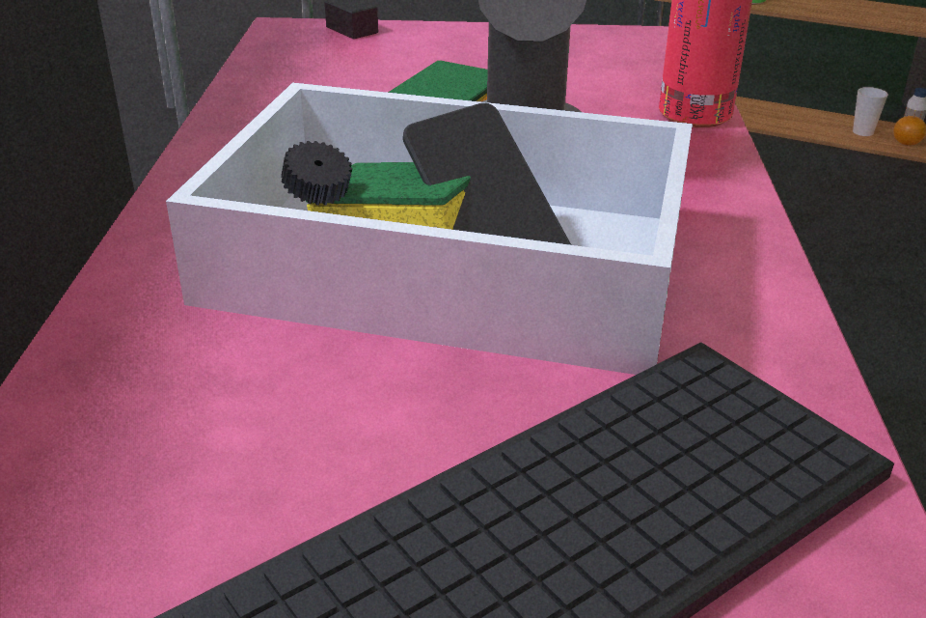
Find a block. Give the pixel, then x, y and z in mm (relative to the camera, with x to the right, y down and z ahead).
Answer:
(351,17), at (-118, -307, 1057)

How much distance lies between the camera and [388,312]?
606 mm

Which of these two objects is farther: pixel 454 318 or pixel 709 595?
pixel 454 318

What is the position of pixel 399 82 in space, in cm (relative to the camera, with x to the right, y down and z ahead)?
(-6.1, -21.9, 96.8)

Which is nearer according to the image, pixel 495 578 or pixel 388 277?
pixel 495 578

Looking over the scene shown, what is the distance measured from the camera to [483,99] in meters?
0.873

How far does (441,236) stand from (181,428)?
0.178 meters

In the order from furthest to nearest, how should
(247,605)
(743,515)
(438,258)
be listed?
(438,258) → (743,515) → (247,605)

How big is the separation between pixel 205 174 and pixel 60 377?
152 mm

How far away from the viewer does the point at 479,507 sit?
0.472 meters

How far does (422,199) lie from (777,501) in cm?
28.7

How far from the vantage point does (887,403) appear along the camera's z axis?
64.41 inches

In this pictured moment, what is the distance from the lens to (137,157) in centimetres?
238.3

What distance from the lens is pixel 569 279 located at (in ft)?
1.843

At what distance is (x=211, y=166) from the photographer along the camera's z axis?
2.104 ft

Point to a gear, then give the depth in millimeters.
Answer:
(315, 173), 645 millimeters

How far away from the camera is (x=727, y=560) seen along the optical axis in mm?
450

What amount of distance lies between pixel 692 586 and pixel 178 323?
354 millimetres

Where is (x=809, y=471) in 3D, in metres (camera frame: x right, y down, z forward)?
(0.171, 0.080, 0.495)
